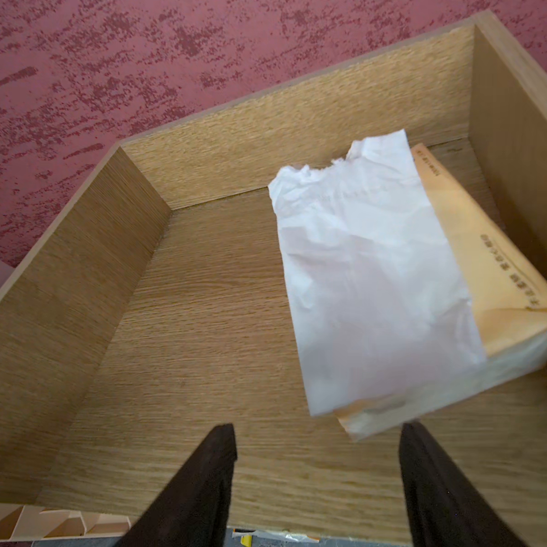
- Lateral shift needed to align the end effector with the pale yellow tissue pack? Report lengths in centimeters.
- right: 8 centimeters
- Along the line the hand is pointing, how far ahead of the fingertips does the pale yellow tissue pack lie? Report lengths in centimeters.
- about 3 centimeters
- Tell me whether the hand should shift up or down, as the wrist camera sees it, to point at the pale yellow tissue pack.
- up
